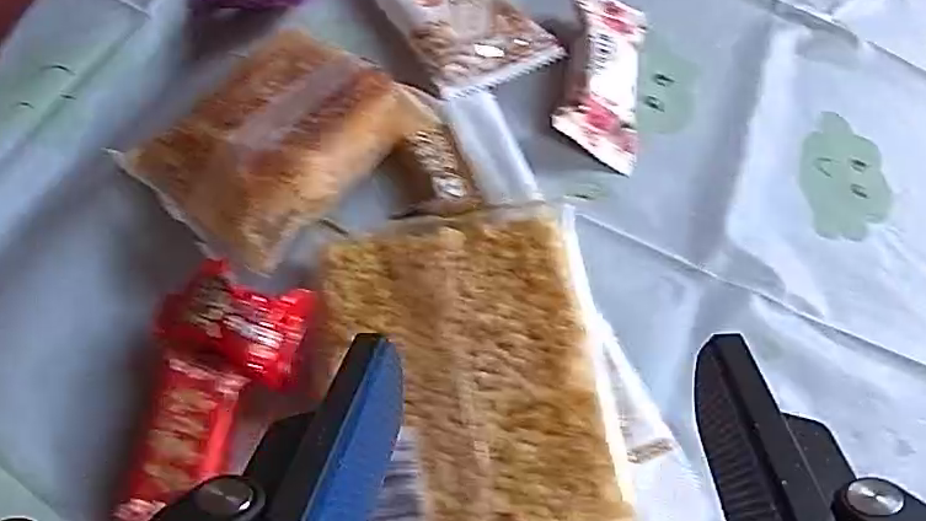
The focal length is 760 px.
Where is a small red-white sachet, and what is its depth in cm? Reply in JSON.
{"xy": [606, 78], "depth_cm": 28.4}
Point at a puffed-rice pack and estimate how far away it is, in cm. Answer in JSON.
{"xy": [476, 374], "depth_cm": 18.6}
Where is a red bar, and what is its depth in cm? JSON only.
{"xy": [205, 374], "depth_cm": 17.7}
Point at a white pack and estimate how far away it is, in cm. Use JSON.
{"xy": [450, 17], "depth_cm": 28.4}
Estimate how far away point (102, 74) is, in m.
0.254
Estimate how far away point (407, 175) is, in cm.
25.1
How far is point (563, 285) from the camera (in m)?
0.203
